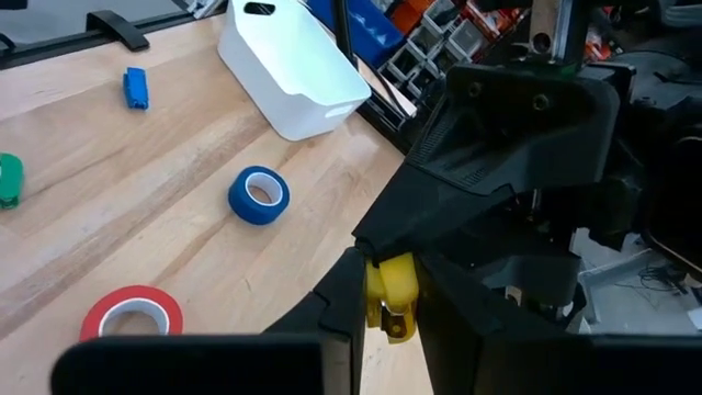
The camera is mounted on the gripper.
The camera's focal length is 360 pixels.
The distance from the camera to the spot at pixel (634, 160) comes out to 127 mm.
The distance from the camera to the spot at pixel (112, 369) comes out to 36 mm.
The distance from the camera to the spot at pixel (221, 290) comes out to 319 mm.
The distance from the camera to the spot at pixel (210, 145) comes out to 398 mm.
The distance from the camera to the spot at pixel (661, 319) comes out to 3397 mm.
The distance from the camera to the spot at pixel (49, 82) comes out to 329 mm.
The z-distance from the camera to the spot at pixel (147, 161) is 343 mm.
